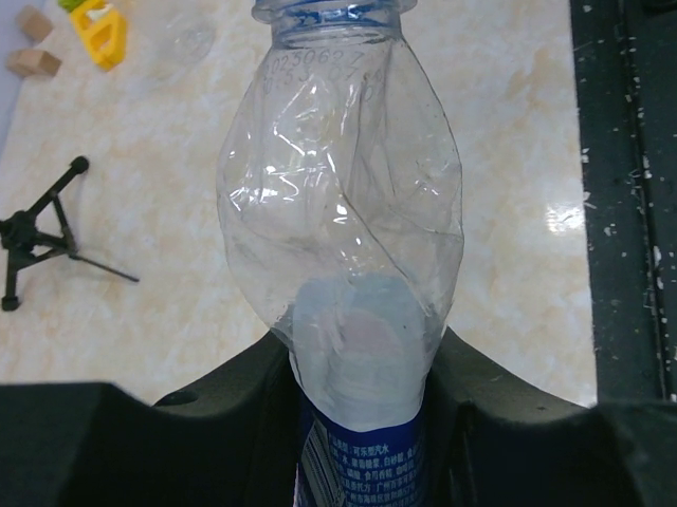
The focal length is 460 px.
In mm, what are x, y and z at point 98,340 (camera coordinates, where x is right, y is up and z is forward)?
(-243, -89, 475)

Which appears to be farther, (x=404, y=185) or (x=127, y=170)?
(x=127, y=170)

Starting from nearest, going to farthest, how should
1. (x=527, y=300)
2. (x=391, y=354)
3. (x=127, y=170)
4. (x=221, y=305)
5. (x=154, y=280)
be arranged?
(x=391, y=354) < (x=527, y=300) < (x=221, y=305) < (x=154, y=280) < (x=127, y=170)

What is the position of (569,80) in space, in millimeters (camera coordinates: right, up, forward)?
(180, 135, 344)

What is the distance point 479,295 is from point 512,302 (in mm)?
24

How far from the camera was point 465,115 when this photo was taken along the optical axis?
0.37 metres

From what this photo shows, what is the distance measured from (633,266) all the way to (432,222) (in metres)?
0.28

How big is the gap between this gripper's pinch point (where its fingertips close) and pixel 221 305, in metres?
0.30

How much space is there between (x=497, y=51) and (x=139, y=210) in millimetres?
390

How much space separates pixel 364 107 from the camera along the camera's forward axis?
8.3 centimetres

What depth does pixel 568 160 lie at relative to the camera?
0.33 metres

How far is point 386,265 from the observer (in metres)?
0.08

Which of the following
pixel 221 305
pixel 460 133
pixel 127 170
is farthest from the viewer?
pixel 127 170

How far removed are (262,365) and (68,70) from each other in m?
0.69

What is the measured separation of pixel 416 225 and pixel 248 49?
48.0cm

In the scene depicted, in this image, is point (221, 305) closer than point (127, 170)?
Yes

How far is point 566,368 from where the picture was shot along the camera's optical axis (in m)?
0.29

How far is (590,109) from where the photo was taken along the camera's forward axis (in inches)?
13.33

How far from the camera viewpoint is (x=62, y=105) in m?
0.61

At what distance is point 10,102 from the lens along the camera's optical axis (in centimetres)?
65.7

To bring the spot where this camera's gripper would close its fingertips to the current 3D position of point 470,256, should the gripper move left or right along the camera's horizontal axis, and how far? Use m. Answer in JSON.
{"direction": "right", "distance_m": 0.092}

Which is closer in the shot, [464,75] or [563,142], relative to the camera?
[563,142]

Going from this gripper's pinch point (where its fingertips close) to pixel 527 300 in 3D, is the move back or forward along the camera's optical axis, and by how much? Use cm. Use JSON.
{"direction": "forward", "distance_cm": 16.8}

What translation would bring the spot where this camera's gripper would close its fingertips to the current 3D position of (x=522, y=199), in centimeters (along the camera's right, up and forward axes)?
(13.0, 6.0, 18.7)

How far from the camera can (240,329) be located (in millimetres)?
408

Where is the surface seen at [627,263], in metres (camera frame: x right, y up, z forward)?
(0.197, -0.007, 0.299)

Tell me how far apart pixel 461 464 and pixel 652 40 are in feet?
1.24
